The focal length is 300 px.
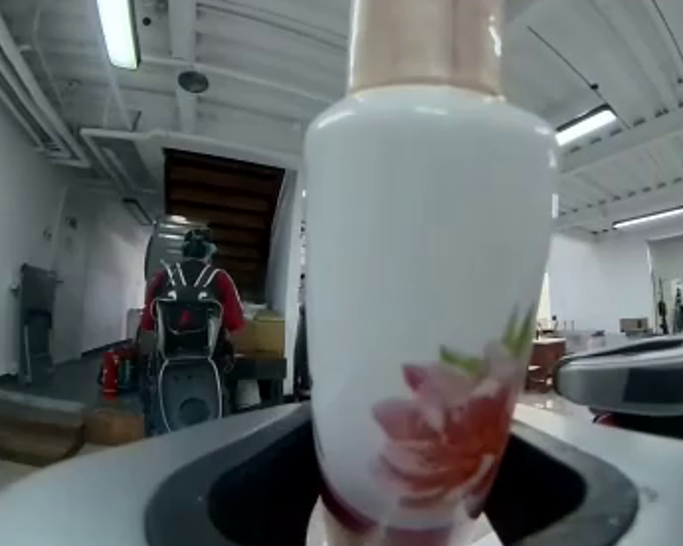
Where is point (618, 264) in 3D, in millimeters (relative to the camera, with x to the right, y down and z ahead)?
(5341, -107, 4319)

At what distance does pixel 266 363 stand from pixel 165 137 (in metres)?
2.259

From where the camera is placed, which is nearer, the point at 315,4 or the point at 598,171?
the point at 315,4

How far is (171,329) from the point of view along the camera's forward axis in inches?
63.74

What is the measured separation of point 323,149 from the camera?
5.8 cm

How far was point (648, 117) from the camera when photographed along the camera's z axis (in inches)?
67.34

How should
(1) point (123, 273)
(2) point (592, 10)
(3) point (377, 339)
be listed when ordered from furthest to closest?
(1) point (123, 273)
(2) point (592, 10)
(3) point (377, 339)

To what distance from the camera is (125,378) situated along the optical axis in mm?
2851

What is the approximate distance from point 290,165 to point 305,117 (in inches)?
23.29

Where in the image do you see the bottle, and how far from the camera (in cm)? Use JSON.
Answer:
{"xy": [426, 268], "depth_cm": 5.0}

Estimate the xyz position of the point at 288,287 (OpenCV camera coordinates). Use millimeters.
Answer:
(-546, 153, 3078)

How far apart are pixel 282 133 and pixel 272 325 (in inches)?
73.98

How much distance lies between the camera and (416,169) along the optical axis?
1.84 inches

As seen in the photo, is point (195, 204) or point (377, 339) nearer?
point (377, 339)

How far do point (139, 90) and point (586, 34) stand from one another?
140.18 inches

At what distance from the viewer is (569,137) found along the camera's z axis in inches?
74.43

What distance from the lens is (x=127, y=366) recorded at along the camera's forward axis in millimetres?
2895

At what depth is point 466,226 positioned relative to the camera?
47 millimetres
